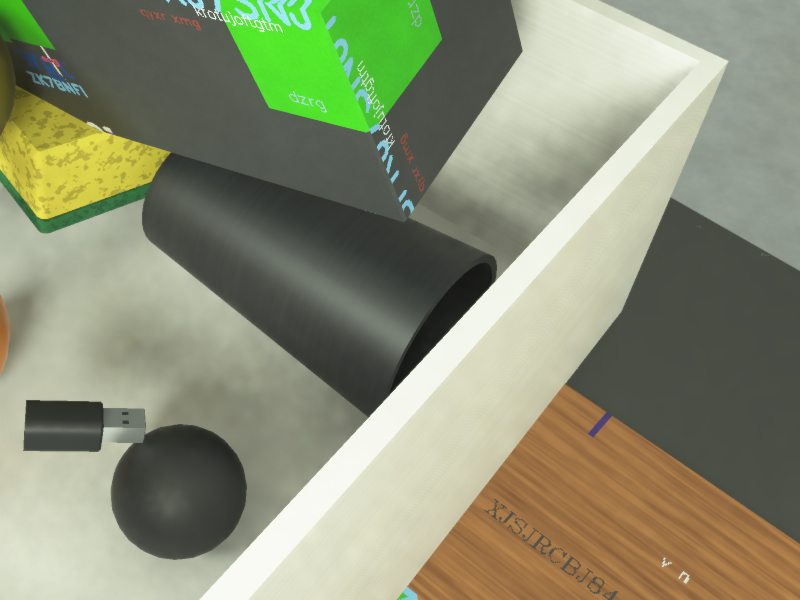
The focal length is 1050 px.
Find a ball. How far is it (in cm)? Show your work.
Pixel: (178, 492)
Edge pixels: (125, 535), (231, 449)
Size in pixels = √((231 − 125)² + (535 − 449)²) = 136 px
Real size ≈ 3.8 cm
Depth = focal length × real size / size in pixels = 1050 × 3.8 / 136 = 29.3 cm
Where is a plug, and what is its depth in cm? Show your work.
Pixel: (79, 425)
Edge pixels: (25, 425), (145, 428)
Size in pixels = √((145 − 25)² + (428 − 425)²) = 120 px
Real size ≈ 3.2 cm
Depth = focal length × real size / size in pixels = 1050 × 3.2 / 120 = 28.0 cm
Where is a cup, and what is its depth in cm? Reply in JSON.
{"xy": [317, 272], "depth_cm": 32.9}
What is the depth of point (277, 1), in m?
0.237
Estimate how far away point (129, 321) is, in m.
0.380
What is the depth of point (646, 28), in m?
0.335
